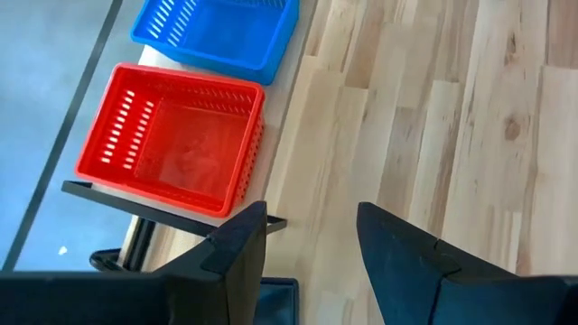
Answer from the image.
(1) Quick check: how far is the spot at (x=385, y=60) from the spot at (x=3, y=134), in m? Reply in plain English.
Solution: The distance is about 2.203 m.
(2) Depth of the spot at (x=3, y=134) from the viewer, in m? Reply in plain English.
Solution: Its depth is about 1.689 m.
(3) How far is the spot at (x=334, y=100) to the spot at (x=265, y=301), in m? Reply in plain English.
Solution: Roughly 0.310 m.
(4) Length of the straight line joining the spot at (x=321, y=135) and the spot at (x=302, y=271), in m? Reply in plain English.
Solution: About 0.198 m.
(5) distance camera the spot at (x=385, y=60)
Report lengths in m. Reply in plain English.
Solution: 0.456 m or so.
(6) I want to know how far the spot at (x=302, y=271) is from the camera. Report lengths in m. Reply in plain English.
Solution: The spot at (x=302, y=271) sits about 0.405 m away.
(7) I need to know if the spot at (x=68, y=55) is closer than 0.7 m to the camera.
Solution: No.
